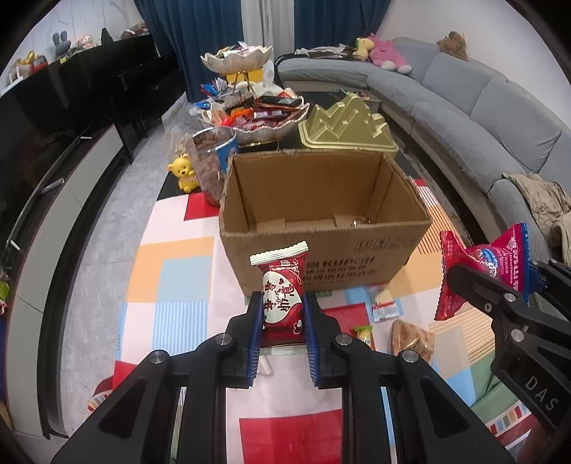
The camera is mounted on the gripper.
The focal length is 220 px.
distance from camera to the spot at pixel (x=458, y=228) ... 88.3 cm
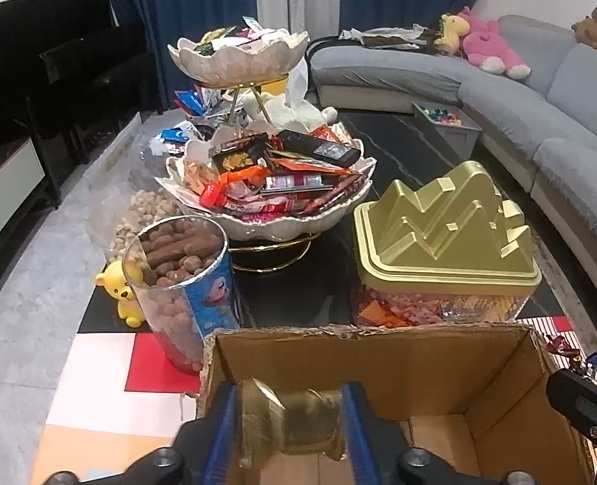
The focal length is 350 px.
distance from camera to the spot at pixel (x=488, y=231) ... 31.0 cm
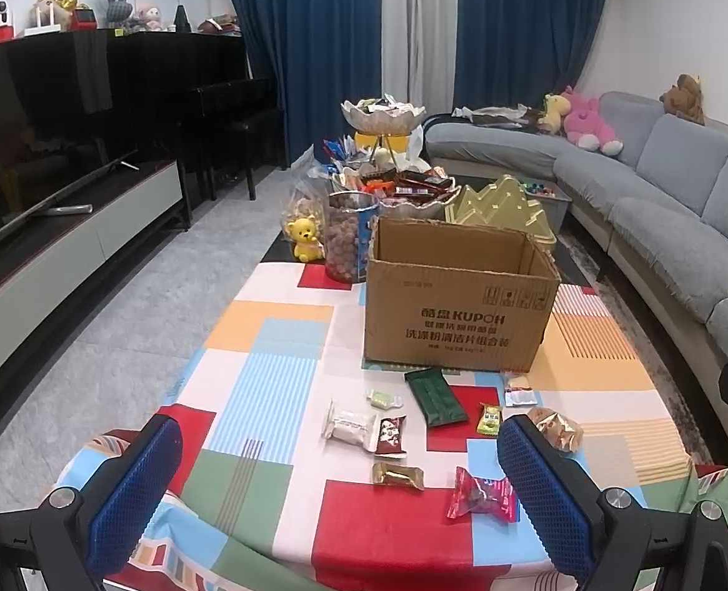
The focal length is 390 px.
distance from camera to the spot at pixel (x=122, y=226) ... 134.7 cm
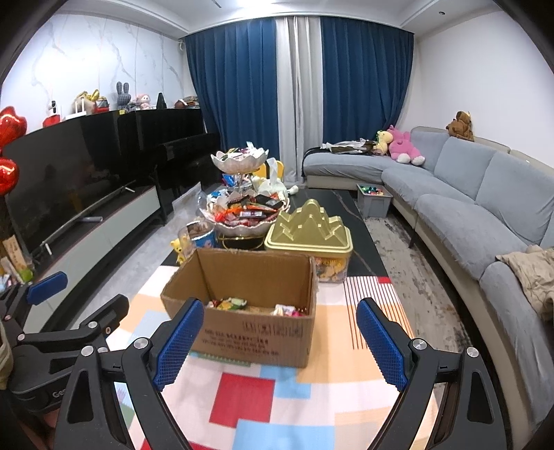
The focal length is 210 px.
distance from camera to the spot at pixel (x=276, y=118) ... 235.9 cm
